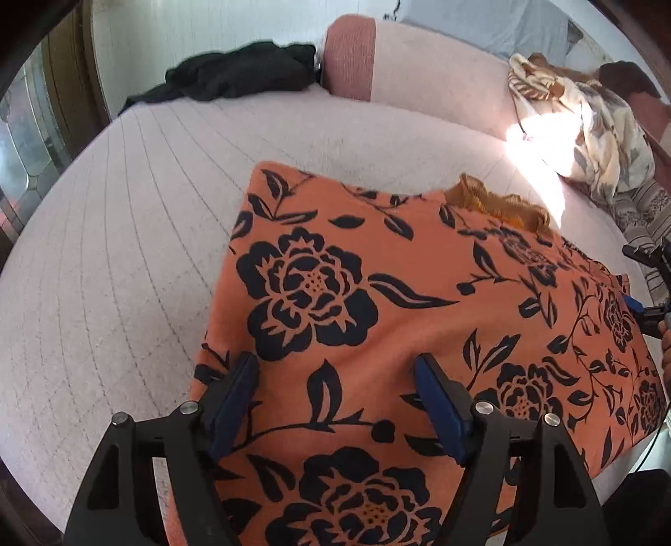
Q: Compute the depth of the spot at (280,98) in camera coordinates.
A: 0.356 m.
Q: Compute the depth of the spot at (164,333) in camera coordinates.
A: 0.136 m.
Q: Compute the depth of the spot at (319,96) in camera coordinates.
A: 0.392 m.
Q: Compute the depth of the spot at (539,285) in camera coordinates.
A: 0.154 m.
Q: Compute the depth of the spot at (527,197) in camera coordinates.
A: 0.291 m.
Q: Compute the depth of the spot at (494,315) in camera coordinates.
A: 0.135 m.
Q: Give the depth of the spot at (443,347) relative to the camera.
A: 0.124 m.
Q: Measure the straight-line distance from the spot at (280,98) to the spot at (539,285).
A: 0.462 m.
